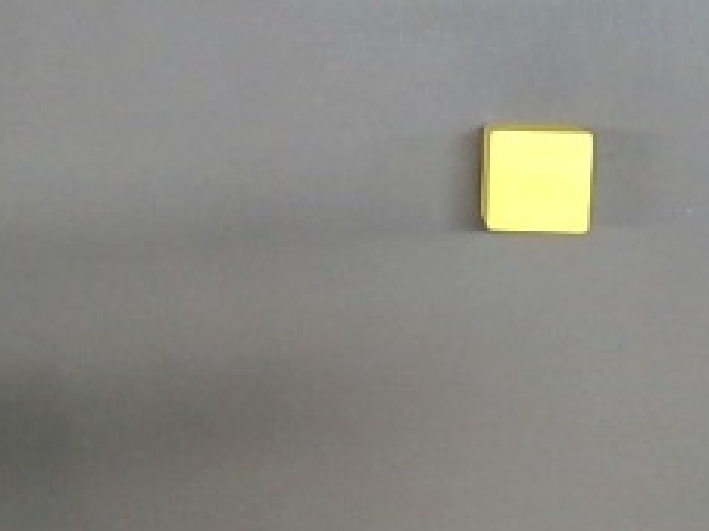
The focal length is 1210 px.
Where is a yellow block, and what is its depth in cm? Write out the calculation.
Pixel: (532, 163)
Endpoints: (482, 179), (591, 179)
Size in pixels = 591 - 482 = 109 px
Physical size: about 5.3 cm
Depth = focal length * physical size / size in pixels = 1210 * 5.3 / 109 = 58.8 cm
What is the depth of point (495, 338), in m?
0.655
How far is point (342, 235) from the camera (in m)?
0.644
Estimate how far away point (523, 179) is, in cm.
59.0
